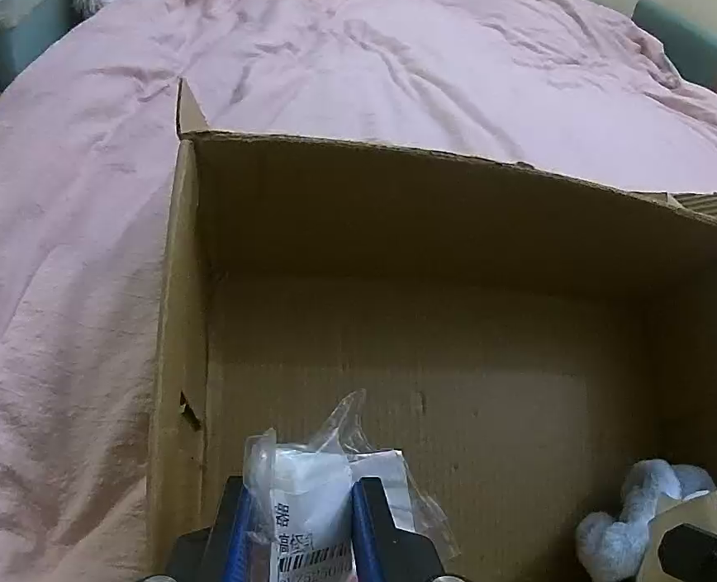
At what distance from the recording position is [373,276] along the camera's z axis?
0.862ft

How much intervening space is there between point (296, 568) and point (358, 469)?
0.095ft

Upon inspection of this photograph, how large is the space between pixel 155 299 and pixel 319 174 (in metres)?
0.157

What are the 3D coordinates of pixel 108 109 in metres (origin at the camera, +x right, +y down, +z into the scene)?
(-0.220, -0.173, 0.404)

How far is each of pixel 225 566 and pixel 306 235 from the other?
16.2cm

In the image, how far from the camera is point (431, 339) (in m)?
0.262

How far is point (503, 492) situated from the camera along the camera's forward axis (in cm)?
23.4

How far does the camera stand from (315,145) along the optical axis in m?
0.170

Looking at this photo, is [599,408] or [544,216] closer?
[544,216]

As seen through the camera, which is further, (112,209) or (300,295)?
(112,209)

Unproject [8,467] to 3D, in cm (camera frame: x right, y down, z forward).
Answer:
(-17.6, 8.5, 20.1)

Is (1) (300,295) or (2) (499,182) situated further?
(1) (300,295)

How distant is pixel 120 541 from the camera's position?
0.626ft

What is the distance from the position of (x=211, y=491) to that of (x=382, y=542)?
14.2cm

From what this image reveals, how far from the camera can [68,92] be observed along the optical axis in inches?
14.72

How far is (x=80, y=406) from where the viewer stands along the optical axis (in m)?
0.234

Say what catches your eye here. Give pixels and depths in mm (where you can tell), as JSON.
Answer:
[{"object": "open cardboard box", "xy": [458, 167], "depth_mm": 182}, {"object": "pink duvet", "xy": [392, 28], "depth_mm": 898}, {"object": "light blue plush", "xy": [632, 523], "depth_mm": 190}, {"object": "clear plastic bag", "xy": [310, 523]}]

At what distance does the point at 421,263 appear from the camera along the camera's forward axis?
0.828 feet
